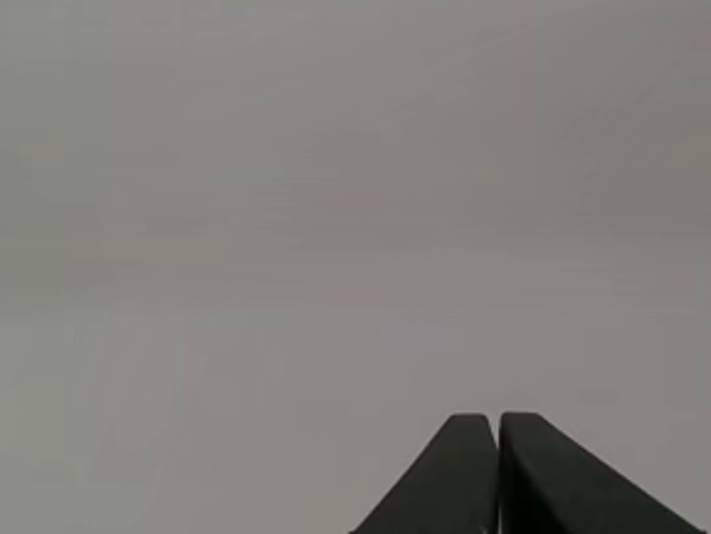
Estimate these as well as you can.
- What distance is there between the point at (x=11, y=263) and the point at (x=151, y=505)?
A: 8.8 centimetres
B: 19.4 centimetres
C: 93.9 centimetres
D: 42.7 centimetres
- A
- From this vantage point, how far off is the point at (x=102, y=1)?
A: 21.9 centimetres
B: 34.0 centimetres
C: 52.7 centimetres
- B
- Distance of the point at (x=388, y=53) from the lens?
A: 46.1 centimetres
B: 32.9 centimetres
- B
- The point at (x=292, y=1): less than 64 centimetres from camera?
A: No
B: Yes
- B
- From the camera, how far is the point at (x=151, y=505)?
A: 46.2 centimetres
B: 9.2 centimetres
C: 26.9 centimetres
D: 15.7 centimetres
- C
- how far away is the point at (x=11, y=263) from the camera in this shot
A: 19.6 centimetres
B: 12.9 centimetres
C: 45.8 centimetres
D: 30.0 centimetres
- D
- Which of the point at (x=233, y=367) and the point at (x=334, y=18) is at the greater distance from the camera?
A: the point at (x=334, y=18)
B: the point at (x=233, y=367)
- A
